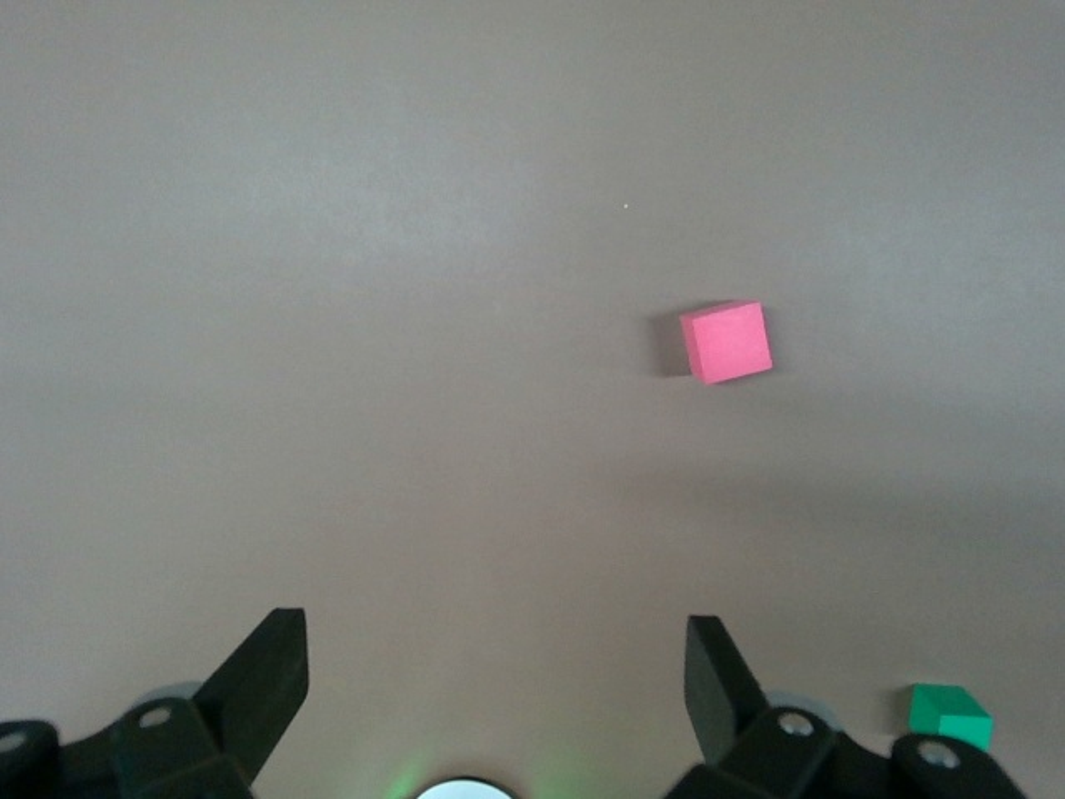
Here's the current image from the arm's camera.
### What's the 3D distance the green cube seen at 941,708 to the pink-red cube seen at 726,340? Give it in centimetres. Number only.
43.7

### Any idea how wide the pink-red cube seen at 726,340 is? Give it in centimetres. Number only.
6.7

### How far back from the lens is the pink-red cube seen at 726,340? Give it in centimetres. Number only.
55.7

